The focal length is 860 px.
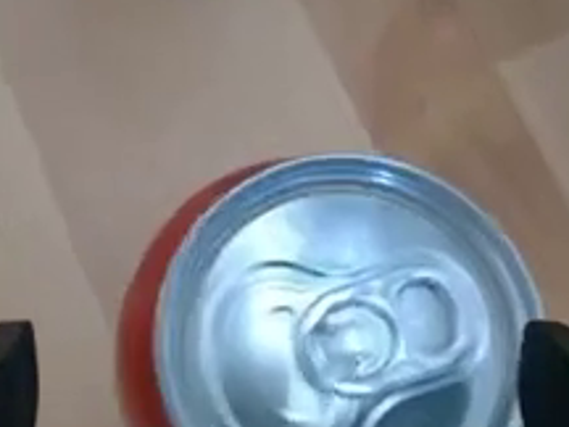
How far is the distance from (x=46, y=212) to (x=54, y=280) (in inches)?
0.78

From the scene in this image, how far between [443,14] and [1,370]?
0.223m

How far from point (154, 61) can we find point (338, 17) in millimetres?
60

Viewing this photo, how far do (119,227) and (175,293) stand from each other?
0.128m

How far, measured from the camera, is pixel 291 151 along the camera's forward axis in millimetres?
255

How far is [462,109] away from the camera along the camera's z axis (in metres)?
0.269

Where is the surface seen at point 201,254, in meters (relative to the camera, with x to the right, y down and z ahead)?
(-0.012, 0.006, 0.119)

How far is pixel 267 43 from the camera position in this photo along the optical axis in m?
0.264

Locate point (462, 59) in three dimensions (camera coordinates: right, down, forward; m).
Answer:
(0.054, -0.048, 0.274)

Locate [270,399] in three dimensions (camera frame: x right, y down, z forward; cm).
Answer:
(-0.2, 2.5, 11.7)

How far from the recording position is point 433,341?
0.123m

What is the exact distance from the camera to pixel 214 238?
0.393 feet

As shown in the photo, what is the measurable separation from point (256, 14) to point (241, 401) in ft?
0.568

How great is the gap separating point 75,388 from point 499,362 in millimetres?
136

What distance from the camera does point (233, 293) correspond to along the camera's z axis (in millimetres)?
119

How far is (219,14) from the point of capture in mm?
264

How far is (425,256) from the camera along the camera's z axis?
0.409ft

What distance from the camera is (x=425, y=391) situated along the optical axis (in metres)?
0.121
